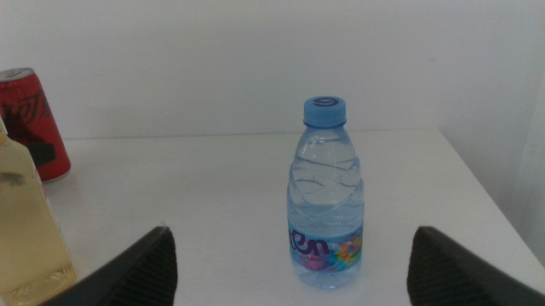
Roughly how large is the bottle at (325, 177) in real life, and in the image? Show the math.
Actual size ~ 16.2 cm
Edge pixels: (325, 97), (325, 287)
Apparent size = 287 - 97 = 190 px
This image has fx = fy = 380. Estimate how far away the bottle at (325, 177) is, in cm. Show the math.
Distance from the camera = focal length * actual size / apparent size = 380 * 16.2 / 190 = 32.4 cm
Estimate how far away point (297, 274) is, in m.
0.344
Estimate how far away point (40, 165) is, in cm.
51.6
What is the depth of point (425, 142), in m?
0.583
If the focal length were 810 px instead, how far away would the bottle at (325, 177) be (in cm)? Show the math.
Distance from the camera = focal length * actual size / apparent size = 810 * 16.2 / 190 = 69.1 cm
